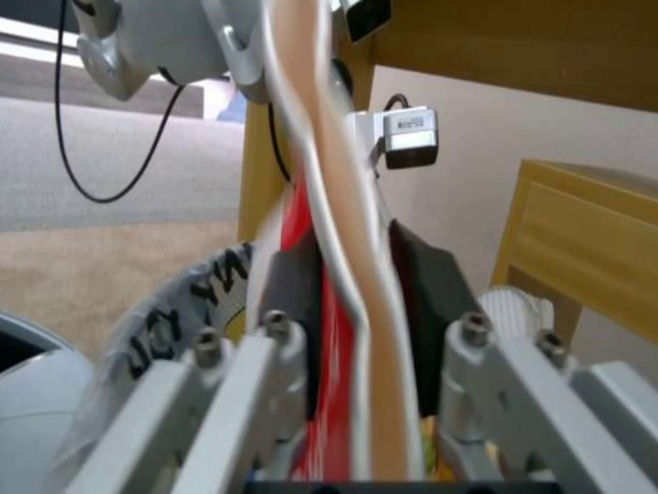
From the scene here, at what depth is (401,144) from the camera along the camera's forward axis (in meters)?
0.269

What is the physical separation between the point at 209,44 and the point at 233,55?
63 millimetres

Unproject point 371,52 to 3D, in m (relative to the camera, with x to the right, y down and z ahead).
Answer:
(0.119, -0.409, 0.994)

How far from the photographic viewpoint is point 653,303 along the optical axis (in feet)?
1.011

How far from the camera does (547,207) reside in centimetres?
37.6

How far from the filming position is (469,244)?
1.067 metres

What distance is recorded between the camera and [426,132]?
0.876 feet

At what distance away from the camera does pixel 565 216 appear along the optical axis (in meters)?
0.362

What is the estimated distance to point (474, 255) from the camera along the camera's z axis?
106.2cm

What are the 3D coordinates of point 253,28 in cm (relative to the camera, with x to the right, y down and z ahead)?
(-5.8, -12.5, 27.0)

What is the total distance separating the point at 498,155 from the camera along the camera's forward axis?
3.162 feet

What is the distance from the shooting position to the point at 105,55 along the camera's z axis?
1.551 ft

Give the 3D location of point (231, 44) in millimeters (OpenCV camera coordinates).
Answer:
(-78, -121, 281)
